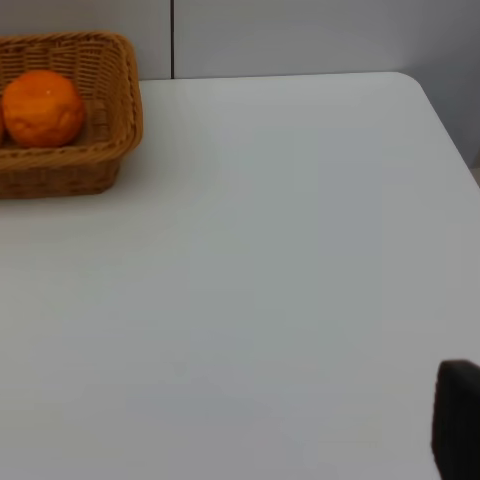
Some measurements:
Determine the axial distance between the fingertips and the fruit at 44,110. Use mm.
421mm
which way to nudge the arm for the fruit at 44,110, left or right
left
